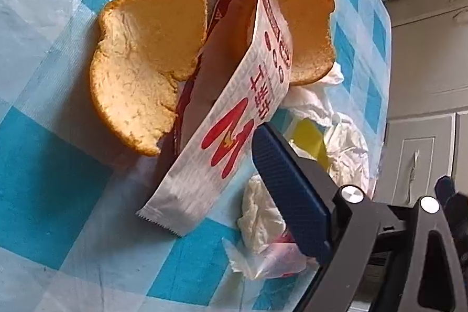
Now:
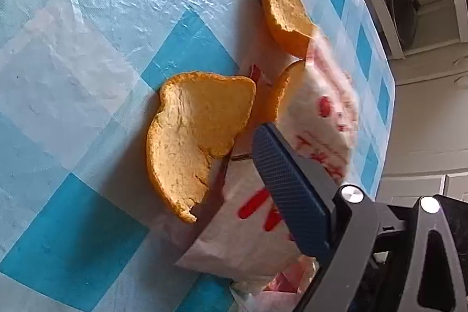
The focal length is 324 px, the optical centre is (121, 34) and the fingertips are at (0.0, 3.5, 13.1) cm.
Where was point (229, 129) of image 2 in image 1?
[189, 46]
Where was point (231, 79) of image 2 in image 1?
out of view
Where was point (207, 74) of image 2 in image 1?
out of view
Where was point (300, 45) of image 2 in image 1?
out of view
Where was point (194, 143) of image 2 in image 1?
[152, 69]
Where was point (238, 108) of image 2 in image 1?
[192, 21]
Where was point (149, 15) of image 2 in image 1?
out of view
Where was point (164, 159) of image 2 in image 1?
[117, 91]
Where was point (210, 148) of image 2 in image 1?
[173, 70]
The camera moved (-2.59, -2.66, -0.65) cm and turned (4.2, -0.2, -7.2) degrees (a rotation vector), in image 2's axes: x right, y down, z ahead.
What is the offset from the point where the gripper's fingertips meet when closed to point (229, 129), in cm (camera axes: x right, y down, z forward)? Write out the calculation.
Same point in image 1: (189, 46)
Lens distortion: too large to triangulate
Depth by eye ≈ 15.8 cm
Right of the camera ≈ 5.7 cm
Down from the camera ≈ 5.0 cm
Offset = (right, down, depth) - fingertips = (5.7, 5.0, 15.8) - (0.0, 3.5, 13.1) = (5.7, 1.5, 2.7) cm
Is that point where the fingertips would close? no
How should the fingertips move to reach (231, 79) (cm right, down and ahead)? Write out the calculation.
Same point in image 1: out of view, so can't triangulate
Depth by eye ≈ 15.6 cm
Right of the camera ≈ 5.6 cm
Down from the camera ≈ 2.3 cm
Offset = (right, down, depth) - fingertips = (5.6, 2.3, 15.6) - (0.0, 3.5, 13.1) = (5.6, -1.2, 2.5) cm
Is that point where the fingertips would close? no
